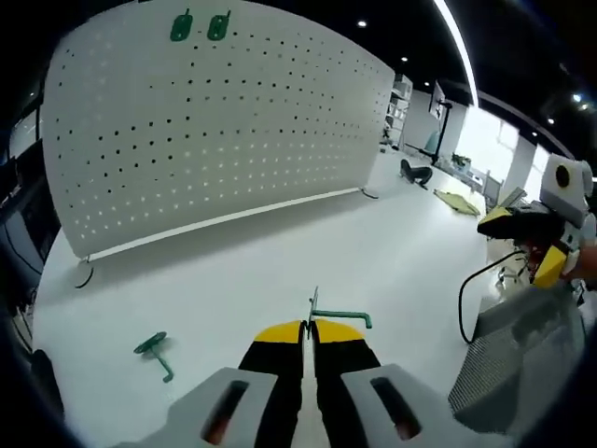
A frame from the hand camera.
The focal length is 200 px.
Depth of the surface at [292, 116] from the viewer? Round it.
I'd estimate 12 in.

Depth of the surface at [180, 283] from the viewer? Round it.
I'd estimate 8 in.

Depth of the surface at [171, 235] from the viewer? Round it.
I'd estimate 11 in.

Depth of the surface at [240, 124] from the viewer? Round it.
I'd estimate 10 in.

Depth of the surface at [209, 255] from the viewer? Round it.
I'd estimate 10 in.

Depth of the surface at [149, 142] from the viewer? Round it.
I'd estimate 7 in.

